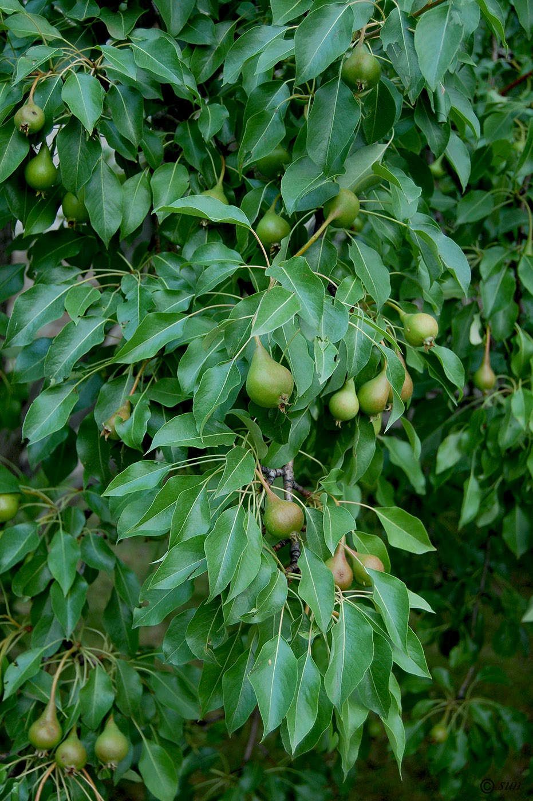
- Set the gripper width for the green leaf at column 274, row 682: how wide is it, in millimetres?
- 34 mm
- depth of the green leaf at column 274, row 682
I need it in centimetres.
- 76.4 cm
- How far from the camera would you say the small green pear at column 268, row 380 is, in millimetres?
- 773 mm
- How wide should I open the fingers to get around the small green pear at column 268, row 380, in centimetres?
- 3.4 cm
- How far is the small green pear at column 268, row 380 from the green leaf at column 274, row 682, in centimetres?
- 21.7 cm
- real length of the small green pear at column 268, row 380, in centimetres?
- 5.5 cm
